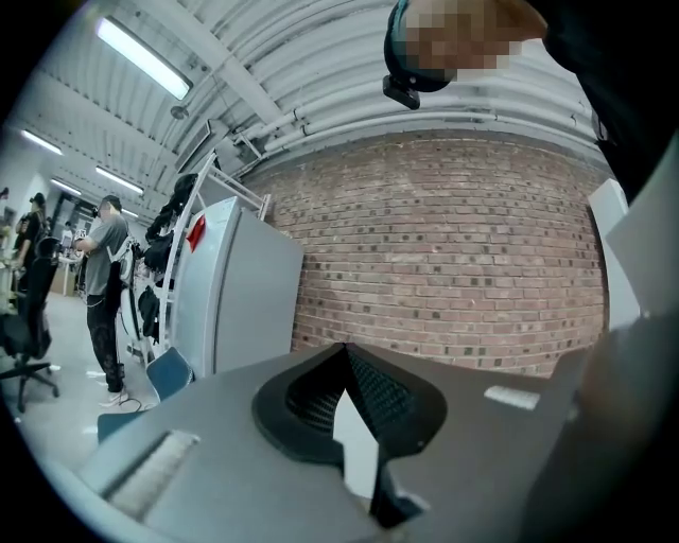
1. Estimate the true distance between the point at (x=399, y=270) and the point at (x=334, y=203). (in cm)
63.0
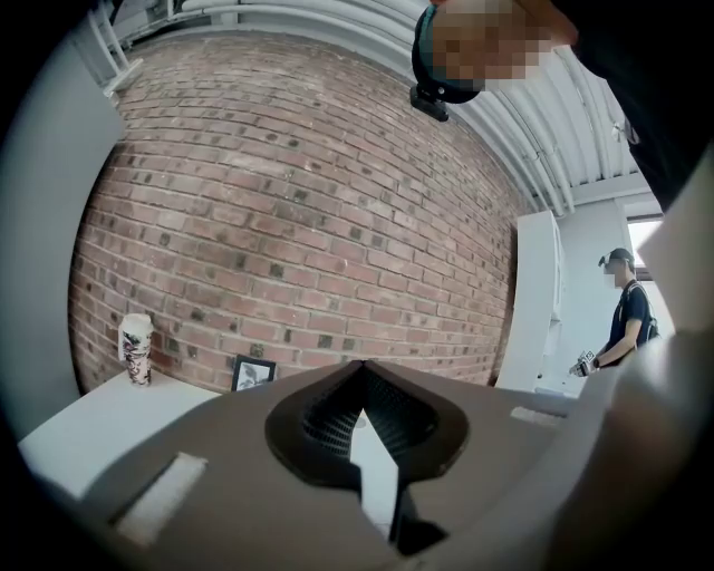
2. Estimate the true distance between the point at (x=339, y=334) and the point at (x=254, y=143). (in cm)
64.4
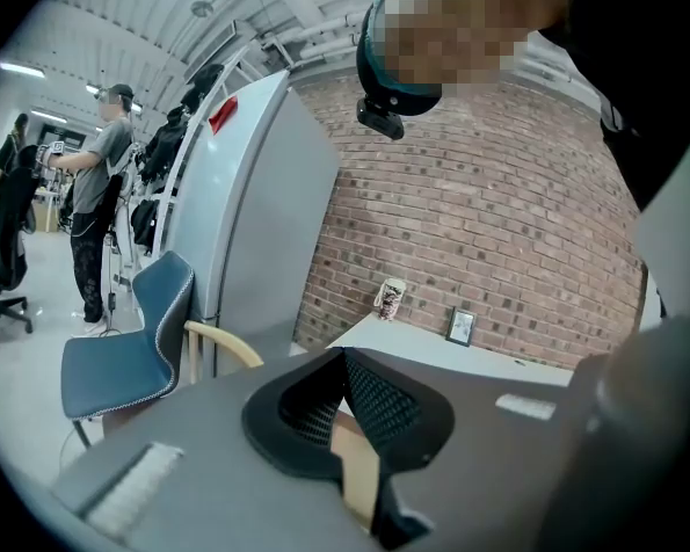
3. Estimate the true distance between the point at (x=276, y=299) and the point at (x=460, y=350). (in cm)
77.2
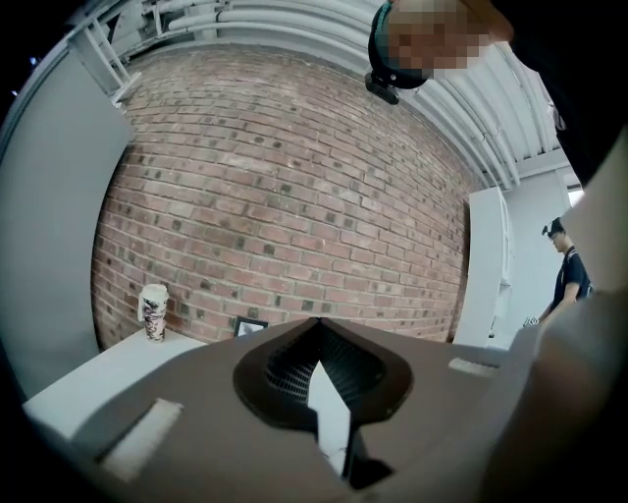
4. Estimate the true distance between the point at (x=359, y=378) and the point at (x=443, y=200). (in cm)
113.2
